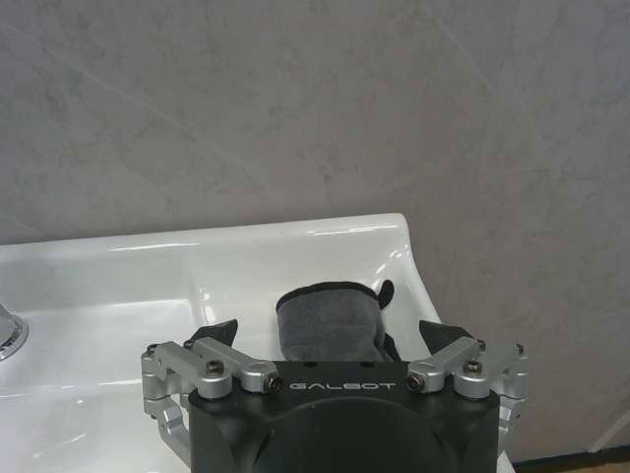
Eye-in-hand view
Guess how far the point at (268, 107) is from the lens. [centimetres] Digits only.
32.4

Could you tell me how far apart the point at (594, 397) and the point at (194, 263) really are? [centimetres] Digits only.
82.3

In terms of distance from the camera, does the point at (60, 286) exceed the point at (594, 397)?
no

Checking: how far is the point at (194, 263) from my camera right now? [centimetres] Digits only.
37.3

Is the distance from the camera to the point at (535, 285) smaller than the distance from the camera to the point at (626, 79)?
no

